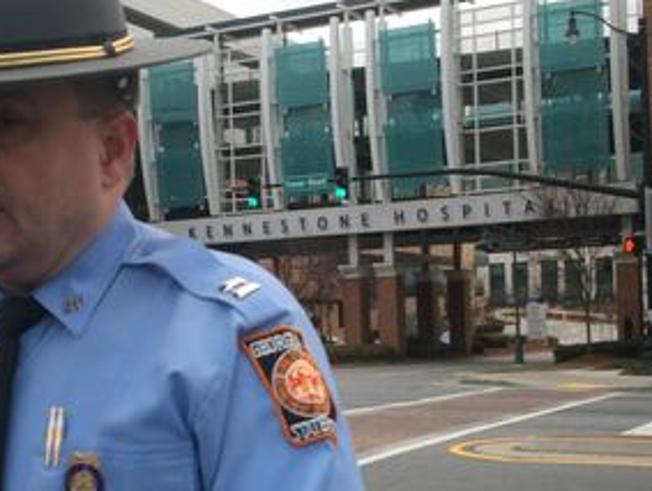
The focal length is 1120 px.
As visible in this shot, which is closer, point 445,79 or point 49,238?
point 49,238

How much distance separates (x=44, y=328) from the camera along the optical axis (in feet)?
5.44

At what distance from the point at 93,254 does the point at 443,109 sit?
45239 mm

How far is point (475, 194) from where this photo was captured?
45.8 m

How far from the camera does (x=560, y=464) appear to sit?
475 inches

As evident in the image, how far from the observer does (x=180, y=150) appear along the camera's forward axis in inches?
2033

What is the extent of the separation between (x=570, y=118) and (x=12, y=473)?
143 feet

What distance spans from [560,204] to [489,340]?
16871mm

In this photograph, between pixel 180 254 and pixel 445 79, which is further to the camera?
pixel 445 79

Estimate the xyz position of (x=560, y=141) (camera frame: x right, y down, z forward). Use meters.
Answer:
(8.99, -3.94, 44.02)

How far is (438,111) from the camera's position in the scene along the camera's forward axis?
153 ft

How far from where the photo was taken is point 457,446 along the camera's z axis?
550 inches

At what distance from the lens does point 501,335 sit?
61.9 meters

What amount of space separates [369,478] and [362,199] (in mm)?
37358

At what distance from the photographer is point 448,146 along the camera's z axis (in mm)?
46173

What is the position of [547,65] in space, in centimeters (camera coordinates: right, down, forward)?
(846, -685, 4420)

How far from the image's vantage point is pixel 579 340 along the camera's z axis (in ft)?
231

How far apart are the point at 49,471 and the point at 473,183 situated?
46188 mm

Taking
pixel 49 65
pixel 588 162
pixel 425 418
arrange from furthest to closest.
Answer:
pixel 588 162
pixel 425 418
pixel 49 65

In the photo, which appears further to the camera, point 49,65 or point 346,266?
point 346,266

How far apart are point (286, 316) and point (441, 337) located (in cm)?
5376

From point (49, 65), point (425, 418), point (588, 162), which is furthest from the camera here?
point (588, 162)

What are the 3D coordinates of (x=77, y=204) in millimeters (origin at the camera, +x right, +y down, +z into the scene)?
(-373, -62, 1674)
